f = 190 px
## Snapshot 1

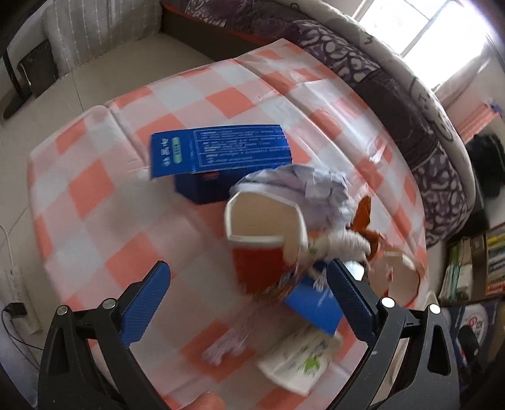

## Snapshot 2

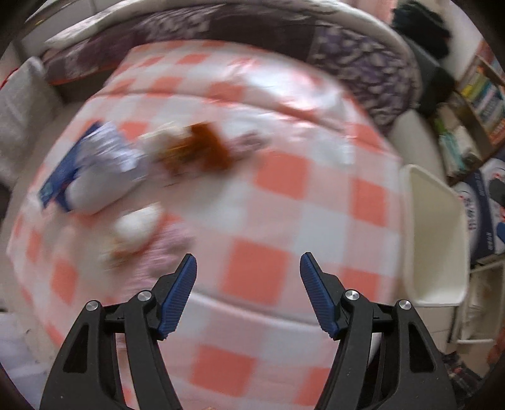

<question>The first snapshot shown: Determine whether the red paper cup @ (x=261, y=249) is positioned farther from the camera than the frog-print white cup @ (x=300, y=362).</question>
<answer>no</answer>
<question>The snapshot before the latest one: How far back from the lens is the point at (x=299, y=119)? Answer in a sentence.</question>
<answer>The point at (x=299, y=119) sits about 0.280 m away.</answer>
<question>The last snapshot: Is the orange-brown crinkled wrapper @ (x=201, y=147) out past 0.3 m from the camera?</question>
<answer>no</answer>
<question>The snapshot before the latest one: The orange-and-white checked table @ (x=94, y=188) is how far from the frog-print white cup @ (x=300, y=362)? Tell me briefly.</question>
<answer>approx 0.287 m</answer>
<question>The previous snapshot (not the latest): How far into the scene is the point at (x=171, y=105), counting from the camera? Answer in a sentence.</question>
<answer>That's 0.229 m.</answer>
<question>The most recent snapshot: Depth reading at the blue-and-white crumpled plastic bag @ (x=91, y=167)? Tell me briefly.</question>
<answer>Around 0.142 m.</answer>
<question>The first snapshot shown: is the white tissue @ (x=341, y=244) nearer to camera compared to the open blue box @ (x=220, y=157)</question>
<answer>yes</answer>
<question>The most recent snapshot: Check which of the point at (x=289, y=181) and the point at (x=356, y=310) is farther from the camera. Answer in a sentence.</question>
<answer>The farther one is the point at (x=289, y=181).</answer>
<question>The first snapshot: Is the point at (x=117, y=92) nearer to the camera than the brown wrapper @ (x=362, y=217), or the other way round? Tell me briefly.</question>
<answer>Looks like the brown wrapper @ (x=362, y=217).</answer>
